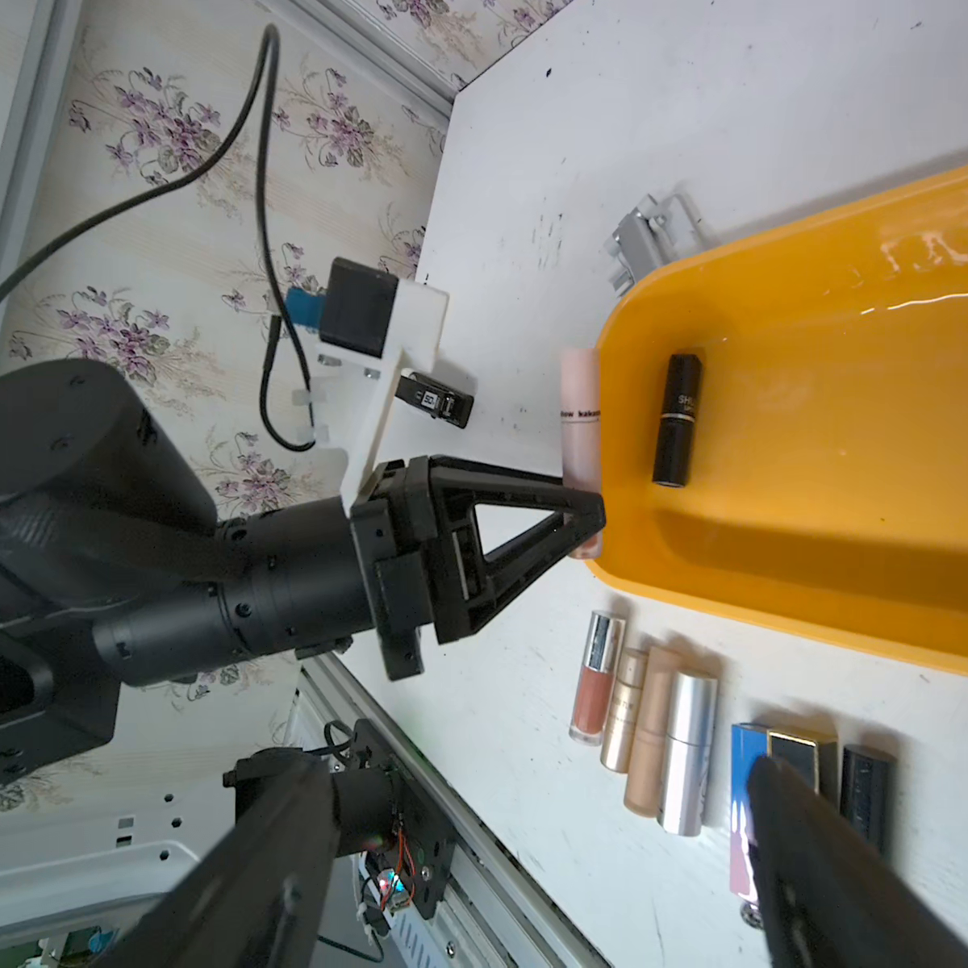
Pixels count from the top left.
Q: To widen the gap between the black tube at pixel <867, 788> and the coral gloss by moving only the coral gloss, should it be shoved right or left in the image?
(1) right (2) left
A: 2
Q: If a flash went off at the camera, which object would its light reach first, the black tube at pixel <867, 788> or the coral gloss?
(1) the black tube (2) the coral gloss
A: 1
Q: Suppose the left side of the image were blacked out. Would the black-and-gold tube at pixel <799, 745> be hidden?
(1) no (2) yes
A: 1
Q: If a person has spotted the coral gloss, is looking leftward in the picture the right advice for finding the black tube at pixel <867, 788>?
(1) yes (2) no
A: 2
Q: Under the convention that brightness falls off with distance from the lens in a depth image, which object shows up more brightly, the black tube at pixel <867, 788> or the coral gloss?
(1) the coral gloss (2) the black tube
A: 2
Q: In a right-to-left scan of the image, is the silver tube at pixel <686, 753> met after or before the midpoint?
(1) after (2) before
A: 2
